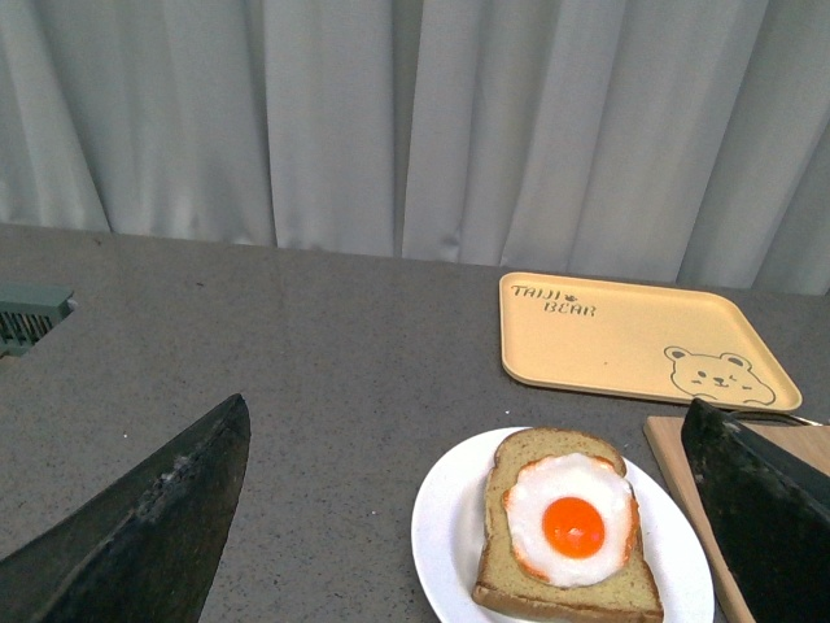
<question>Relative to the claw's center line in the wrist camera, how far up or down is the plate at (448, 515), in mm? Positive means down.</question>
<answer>+240</answer>
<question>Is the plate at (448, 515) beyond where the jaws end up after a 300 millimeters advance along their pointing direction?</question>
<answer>no</answer>
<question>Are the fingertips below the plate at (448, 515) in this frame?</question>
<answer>no</answer>
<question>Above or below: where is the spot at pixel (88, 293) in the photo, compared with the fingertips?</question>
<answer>above</answer>
